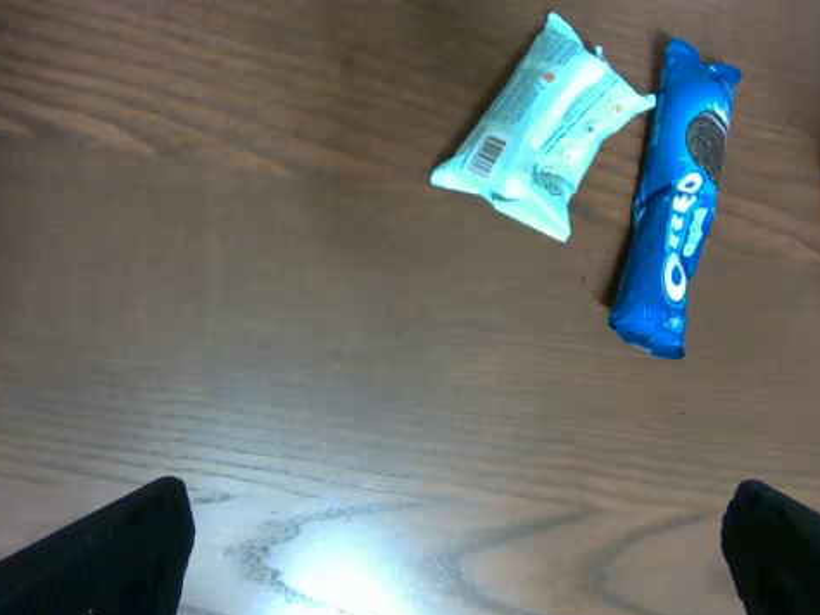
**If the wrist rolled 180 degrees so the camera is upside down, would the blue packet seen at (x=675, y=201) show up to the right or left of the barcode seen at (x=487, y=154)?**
Left

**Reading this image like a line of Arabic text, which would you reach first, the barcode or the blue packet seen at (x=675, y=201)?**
The blue packet

